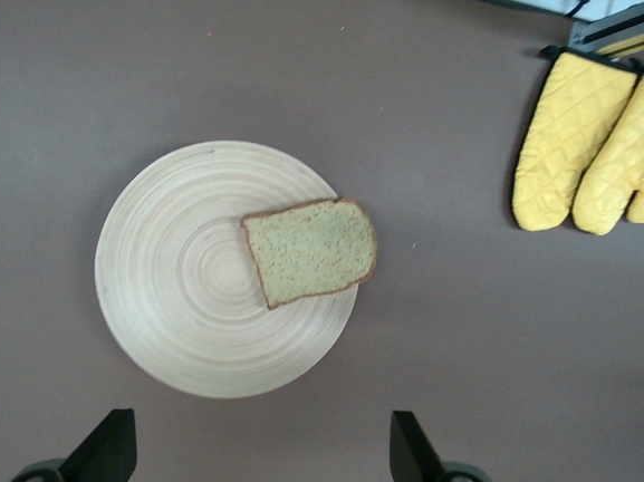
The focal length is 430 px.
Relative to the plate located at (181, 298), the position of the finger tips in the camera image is lower.
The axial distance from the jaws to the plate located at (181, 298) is 35.7 centimeters.
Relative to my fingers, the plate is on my left.
